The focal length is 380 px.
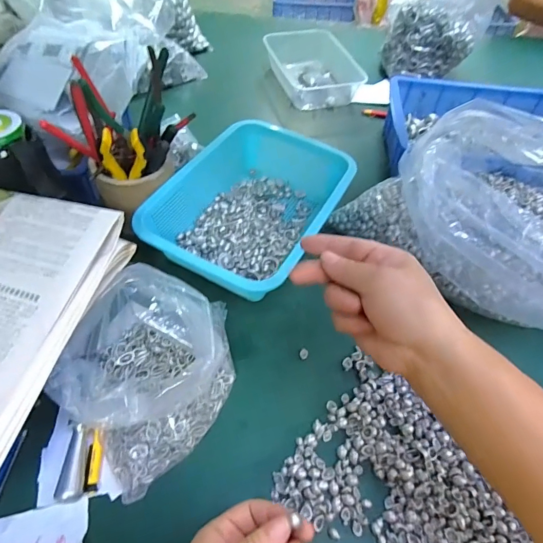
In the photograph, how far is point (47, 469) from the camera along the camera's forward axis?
1.136 feet

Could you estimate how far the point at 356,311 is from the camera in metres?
0.271

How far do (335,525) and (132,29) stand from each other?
65.2 centimetres

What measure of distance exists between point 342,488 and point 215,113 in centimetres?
62.9

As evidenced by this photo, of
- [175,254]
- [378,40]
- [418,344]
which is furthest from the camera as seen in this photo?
[378,40]

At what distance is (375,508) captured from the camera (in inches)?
13.27

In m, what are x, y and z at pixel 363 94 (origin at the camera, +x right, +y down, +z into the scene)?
(0.176, -0.340, 0.730)

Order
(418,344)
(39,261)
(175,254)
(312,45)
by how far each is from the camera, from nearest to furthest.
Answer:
(418,344), (39,261), (175,254), (312,45)

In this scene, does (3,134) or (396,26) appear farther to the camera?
(396,26)

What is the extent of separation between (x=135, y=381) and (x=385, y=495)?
0.821 ft

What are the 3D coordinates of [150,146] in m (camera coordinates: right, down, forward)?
(-0.145, -0.150, 0.458)

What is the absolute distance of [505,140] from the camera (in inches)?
16.65

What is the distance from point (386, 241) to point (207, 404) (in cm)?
28.7

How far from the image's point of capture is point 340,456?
0.360 m

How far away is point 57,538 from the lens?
315 millimetres

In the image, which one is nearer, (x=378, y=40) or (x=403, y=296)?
(x=403, y=296)

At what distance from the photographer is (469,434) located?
0.241 metres

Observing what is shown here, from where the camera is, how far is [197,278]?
1.495 feet

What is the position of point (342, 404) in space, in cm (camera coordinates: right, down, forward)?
(7.3, 13.6, 39.1)

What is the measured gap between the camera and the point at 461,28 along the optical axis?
27.90 inches

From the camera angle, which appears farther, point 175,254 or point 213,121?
point 213,121

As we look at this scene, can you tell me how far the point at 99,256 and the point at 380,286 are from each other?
0.808 ft
